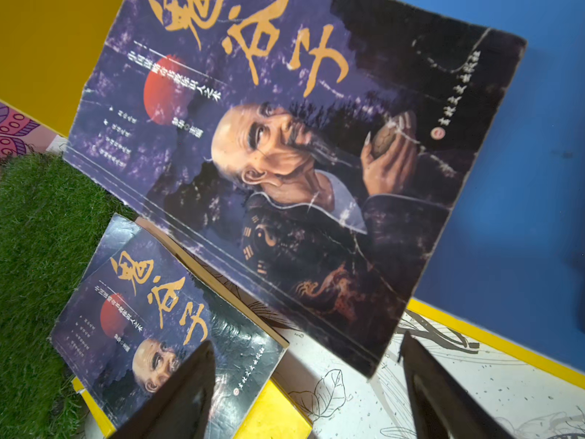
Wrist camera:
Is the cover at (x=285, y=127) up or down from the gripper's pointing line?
Go up.
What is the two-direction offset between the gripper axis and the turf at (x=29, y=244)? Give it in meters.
It's 0.362 m left and 0.092 m down.
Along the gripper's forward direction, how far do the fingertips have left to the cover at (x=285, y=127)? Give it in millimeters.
Around 50 mm to go.
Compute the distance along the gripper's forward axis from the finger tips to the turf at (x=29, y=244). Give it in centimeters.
21.5 cm.
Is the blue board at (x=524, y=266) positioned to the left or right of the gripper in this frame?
Right, that's it.
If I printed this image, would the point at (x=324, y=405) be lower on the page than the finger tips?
Yes.
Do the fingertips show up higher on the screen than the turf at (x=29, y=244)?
No.
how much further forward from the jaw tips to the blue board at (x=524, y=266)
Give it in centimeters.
It's 3.2 cm.
